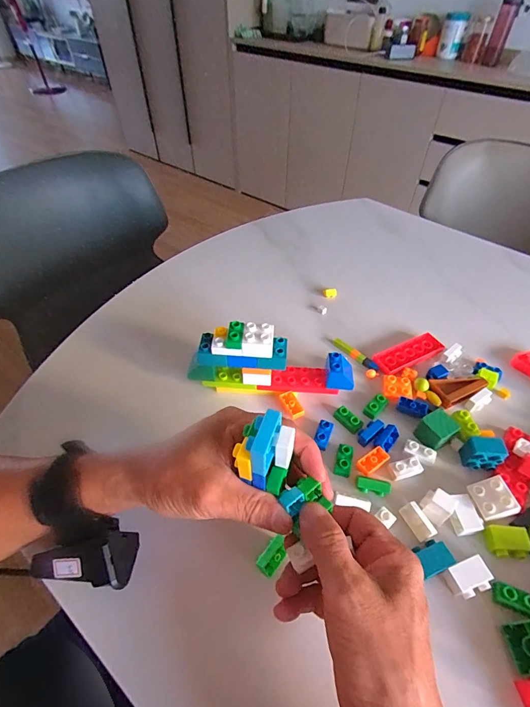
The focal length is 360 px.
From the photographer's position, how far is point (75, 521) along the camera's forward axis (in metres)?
0.27

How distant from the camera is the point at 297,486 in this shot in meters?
0.25

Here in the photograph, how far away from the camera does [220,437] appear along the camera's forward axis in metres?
0.26

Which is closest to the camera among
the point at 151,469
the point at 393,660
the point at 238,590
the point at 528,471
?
the point at 393,660

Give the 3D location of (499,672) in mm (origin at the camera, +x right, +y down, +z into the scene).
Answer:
(175, 239, 257)

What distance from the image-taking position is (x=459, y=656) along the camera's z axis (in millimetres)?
266

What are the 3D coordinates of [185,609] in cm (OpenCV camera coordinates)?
(-6.5, 21.2, 29.2)

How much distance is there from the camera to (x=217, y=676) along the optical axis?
0.870 feet

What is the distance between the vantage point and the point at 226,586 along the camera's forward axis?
0.986ft

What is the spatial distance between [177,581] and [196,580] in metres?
0.02

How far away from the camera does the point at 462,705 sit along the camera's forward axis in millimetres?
246

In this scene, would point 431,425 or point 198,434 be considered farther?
point 431,425

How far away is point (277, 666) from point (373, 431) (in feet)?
0.72

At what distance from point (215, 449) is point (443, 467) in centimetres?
25.2

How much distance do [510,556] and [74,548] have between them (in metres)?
0.36

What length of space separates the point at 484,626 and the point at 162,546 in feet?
0.89

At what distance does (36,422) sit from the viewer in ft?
1.33

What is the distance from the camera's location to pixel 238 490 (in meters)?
0.24

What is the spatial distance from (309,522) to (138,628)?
0.572ft

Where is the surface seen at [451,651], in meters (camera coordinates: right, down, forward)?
(0.144, 0.231, 0.268)

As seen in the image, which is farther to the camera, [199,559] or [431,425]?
[431,425]

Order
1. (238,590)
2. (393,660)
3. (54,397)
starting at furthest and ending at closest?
(54,397) > (238,590) > (393,660)

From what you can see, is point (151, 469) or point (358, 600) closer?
point (358, 600)
